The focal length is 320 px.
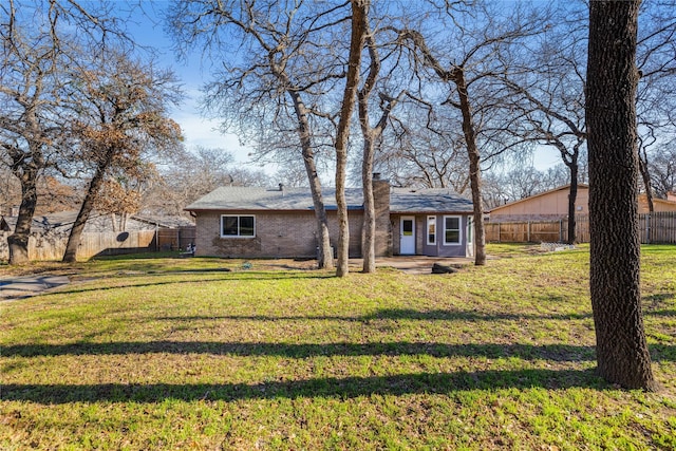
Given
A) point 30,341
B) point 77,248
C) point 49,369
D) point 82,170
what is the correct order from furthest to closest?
point 77,248
point 82,170
point 30,341
point 49,369

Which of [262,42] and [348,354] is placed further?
[262,42]

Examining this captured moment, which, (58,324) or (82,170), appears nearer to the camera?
(58,324)

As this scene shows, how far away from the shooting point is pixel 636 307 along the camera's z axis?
321cm

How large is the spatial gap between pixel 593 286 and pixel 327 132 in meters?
9.09

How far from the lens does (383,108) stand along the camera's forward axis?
10586 mm

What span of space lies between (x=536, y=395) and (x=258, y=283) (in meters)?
6.42

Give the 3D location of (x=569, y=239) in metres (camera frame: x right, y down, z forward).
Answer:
(13.92, 0.82, 19.11)

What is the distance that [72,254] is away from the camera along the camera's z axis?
48.5 ft

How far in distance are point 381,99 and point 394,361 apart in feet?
29.2

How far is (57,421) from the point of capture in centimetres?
293

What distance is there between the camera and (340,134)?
8570mm

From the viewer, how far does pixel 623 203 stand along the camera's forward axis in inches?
125

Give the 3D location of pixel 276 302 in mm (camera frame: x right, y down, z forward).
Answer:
(-1230, 1534, 6332)

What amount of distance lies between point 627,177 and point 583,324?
2.94 meters

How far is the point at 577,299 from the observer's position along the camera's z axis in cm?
616

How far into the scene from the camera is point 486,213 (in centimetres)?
2650

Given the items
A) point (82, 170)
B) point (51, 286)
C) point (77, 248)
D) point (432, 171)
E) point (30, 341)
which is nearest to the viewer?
point (30, 341)

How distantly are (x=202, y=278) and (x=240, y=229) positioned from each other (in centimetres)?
686

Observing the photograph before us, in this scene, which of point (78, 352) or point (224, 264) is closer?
point (78, 352)

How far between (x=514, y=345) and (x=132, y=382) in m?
4.78

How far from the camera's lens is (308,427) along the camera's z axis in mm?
2869

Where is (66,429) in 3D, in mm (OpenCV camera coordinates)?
(-2431, 1822, 2844)
